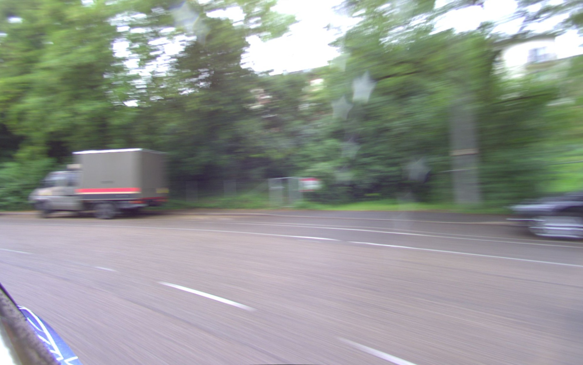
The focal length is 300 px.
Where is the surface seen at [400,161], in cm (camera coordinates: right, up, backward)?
(668, 114, -1776)

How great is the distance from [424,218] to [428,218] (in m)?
0.17

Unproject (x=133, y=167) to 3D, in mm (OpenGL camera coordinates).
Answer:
(-6684, 600, -13187)

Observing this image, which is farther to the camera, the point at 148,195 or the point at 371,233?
the point at 148,195

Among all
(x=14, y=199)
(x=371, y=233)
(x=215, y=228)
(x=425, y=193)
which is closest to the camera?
(x=371, y=233)

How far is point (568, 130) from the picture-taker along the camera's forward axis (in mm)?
12190

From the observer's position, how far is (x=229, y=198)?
17269mm

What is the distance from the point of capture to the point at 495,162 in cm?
1069

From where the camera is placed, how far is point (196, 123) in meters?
14.7

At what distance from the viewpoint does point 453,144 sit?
12821 mm

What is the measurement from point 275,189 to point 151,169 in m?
6.70

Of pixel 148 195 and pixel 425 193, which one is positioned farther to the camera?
pixel 425 193

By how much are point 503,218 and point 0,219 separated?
21.9 meters

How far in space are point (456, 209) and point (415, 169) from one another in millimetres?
6195

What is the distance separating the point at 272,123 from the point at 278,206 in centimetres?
668

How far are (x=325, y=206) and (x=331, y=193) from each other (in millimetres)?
1731

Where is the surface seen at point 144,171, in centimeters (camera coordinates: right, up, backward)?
(-647, 44, -1379)

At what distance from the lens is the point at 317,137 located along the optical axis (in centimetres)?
2108

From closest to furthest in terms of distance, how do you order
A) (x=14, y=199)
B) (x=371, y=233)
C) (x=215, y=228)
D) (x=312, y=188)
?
(x=371, y=233), (x=215, y=228), (x=312, y=188), (x=14, y=199)

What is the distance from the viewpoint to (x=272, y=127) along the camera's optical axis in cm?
1977

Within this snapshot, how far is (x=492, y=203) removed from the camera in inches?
413

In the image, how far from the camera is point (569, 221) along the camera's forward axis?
6.38 metres

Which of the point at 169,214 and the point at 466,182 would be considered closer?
the point at 466,182
